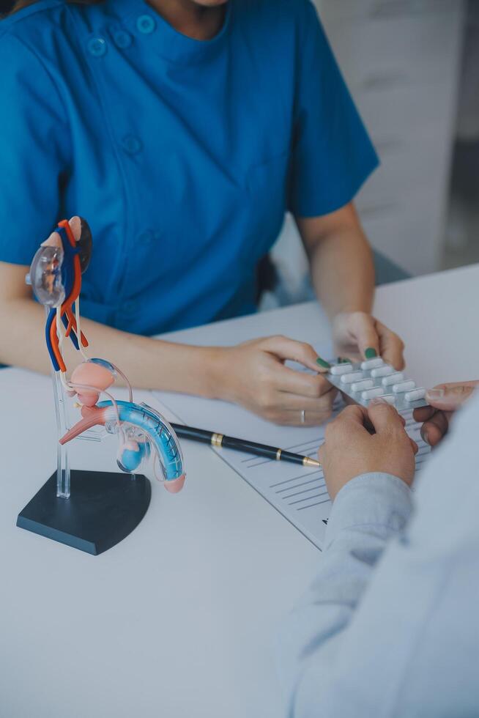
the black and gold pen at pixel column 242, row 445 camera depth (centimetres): 86.8
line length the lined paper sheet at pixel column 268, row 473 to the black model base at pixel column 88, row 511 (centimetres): 13.5
